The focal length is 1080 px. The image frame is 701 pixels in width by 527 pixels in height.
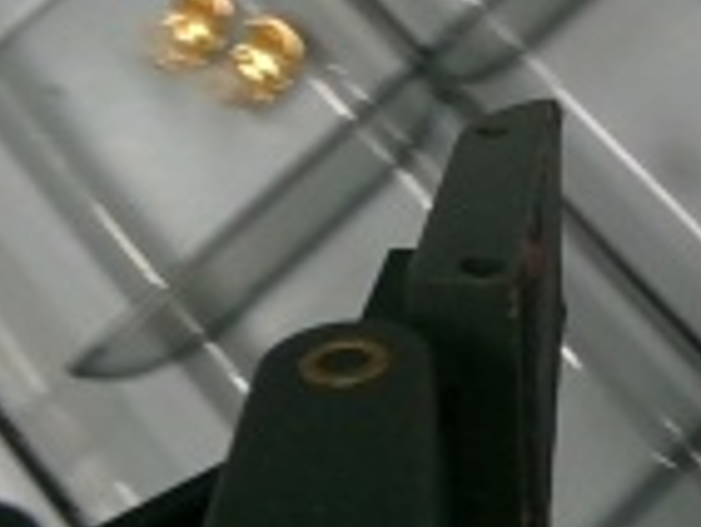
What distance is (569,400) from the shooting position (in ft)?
0.495

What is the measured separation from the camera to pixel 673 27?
0.153 metres

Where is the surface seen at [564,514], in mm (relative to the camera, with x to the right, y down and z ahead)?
(29, 34, 149)

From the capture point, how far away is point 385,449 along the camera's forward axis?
64 mm

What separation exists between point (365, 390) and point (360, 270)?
9.3cm

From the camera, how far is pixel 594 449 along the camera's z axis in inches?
5.87

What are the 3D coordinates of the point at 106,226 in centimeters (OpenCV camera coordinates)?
(-3.5, -0.6, 17.3)

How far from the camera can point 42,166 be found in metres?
0.177

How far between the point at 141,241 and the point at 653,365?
0.078m

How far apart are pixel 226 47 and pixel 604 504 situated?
88 mm

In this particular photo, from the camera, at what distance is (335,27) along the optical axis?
0.167m

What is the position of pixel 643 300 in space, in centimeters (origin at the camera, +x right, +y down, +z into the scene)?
(4.1, 0.6, 15.0)

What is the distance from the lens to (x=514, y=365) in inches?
2.93

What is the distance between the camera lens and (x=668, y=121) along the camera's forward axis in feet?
0.498

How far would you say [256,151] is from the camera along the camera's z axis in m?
0.168
